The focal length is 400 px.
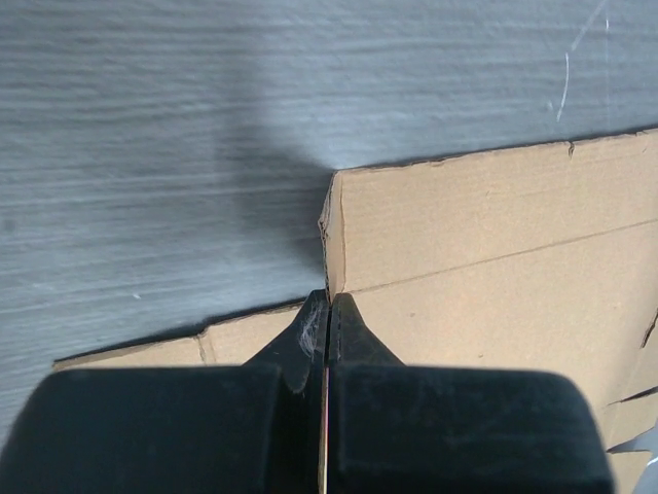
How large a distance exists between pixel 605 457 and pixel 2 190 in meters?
0.168

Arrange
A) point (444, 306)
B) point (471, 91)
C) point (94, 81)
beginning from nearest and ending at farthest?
point (94, 81), point (471, 91), point (444, 306)

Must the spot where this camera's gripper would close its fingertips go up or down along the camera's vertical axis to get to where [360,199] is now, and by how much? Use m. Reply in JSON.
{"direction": "up", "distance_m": 0.039}

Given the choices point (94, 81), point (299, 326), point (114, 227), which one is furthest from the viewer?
point (114, 227)

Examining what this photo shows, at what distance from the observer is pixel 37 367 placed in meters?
0.162

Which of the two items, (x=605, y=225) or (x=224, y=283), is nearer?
(x=224, y=283)

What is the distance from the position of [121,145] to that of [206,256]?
0.052 meters

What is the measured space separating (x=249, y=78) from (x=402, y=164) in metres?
0.074

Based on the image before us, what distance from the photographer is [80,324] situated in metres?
0.160

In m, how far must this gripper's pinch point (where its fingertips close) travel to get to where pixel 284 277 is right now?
0.038

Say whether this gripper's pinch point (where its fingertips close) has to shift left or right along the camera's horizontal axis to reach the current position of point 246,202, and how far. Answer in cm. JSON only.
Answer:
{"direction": "left", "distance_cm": 3.1}

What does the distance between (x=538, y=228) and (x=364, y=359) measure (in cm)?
17.8

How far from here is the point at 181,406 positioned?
0.106 ft

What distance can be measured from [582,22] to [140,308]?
9.02 inches

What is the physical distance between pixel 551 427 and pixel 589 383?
345mm

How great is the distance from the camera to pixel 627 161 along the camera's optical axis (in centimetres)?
22.3

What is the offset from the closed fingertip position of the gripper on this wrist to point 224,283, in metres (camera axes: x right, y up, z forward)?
(-0.043, 0.002, 0.024)

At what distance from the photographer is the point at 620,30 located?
0.187 metres

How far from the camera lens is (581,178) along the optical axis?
0.216 meters

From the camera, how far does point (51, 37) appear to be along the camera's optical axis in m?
0.119

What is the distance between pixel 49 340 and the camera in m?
0.158

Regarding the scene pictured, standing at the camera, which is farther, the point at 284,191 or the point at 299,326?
the point at 284,191

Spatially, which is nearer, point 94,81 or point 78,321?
point 94,81

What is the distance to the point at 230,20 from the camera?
133 mm

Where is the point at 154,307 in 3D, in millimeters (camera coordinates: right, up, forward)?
(-73, -24, 168)

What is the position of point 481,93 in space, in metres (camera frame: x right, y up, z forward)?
(0.067, 0.068, 0.176)

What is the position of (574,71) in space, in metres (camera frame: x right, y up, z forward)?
(0.115, 0.084, 0.188)
